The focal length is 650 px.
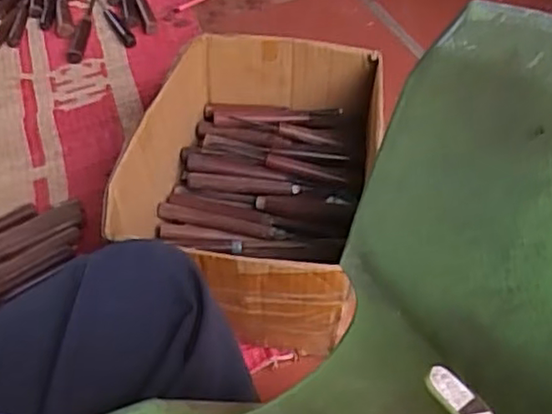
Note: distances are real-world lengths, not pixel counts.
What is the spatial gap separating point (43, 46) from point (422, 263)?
889 mm

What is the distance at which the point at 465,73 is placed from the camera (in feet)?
0.74

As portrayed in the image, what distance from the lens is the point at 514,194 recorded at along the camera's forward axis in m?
0.23

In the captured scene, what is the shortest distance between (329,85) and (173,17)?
382 mm

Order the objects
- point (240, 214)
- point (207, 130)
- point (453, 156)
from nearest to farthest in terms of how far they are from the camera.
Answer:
point (453, 156) → point (240, 214) → point (207, 130)

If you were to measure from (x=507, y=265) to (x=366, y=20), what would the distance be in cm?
84.9

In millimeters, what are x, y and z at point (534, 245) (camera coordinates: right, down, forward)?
(93, 14, 232)

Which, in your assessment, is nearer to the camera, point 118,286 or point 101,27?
point 118,286

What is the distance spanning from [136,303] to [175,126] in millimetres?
337

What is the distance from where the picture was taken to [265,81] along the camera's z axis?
0.81m

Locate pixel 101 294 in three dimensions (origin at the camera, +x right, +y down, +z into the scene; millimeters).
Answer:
(-122, 61, 458)

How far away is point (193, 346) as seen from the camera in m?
0.45

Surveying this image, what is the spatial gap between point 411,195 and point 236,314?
37.5cm

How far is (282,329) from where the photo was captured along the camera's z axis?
633mm

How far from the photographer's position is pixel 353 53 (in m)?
0.75

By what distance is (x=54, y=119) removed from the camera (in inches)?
35.39

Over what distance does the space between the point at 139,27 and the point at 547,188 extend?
35.34 inches

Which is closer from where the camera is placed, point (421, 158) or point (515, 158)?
point (515, 158)

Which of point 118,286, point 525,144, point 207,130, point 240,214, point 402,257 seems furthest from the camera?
point 207,130

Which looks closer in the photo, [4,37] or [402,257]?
[402,257]

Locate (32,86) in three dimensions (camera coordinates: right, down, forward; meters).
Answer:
(-0.353, -0.175, 0.946)

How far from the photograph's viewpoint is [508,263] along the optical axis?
0.24m

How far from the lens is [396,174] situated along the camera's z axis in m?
0.28
